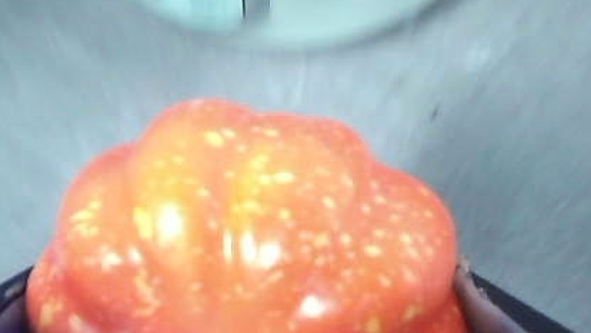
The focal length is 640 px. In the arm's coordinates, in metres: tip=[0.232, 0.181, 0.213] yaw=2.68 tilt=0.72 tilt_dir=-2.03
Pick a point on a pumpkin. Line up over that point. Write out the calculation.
Pumpkin: pixel (246, 306)
Going straight down, the gripper lands at: (249, 284)
Offset right in the picture ≈ -0.001 m
Offset up in the picture ≈ -0.009 m
Picture right, in the arm's axes = (cos(yaw), sin(yaw)) = (cos(2.68), sin(2.68)) = (-0.895, 0.445)
Picture up, in the arm's axes = (-sin(yaw), cos(yaw)) = (-0.445, -0.895)
Move = offset right × picture right + offset up × picture up = -0.001 × (-0.895, 0.445) + (-0.009) × (-0.445, -0.895) = (0.005, 0.008) m
New position = tip + move = (0.232, 0.181) + (0.005, 0.008) = (0.237, 0.189) m
Distance to move = √(0.005² + 0.008²) = 0.009 m
Lined up already (within 0.02 m)? 0.009 < 0.02, so yes
